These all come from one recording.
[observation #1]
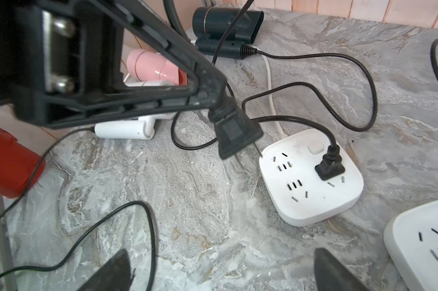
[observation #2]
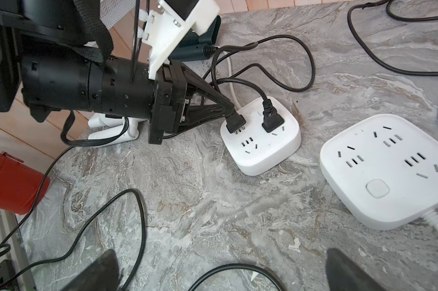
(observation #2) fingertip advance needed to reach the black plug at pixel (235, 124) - 0.21 metres
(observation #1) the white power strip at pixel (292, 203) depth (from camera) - 0.23 metres
